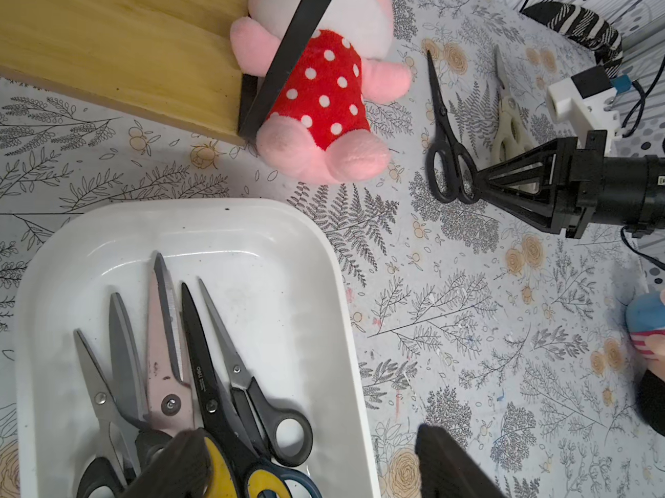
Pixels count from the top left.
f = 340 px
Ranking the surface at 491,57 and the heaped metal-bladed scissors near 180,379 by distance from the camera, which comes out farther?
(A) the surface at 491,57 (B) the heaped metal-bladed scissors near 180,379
(A) the surface at 491,57
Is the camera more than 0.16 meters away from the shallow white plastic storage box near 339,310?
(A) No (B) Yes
(B) Yes
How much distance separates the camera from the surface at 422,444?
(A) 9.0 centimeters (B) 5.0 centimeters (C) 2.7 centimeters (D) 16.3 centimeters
(A) 9.0 centimeters
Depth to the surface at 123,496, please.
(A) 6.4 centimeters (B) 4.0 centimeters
(A) 6.4 centimeters
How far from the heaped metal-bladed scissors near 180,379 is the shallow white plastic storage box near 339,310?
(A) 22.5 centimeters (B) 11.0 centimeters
(B) 11.0 centimeters
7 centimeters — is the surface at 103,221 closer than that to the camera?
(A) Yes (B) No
(B) No
